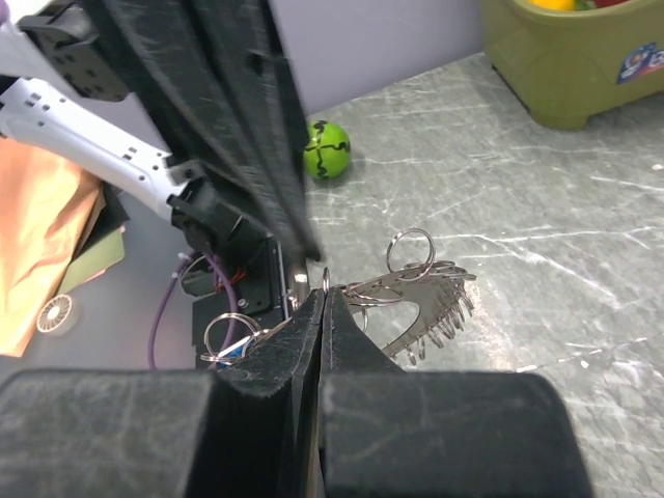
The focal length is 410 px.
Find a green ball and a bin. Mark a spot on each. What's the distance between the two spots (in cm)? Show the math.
Green ball: pixel (329, 148), depth ≈ 55.3 cm
Bin: pixel (581, 62), depth ≈ 43.7 cm
Difference in the image plane ≈ 28.4 cm
Depth difference = 55.3 − 43.7 = 11.6 cm
Total distance = √(difference in the image plane² + depth difference²) = √(28.4² + 11.6²) = 30.7 cm
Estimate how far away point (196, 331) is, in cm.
52.7
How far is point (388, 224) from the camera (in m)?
0.536
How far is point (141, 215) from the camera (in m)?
0.699
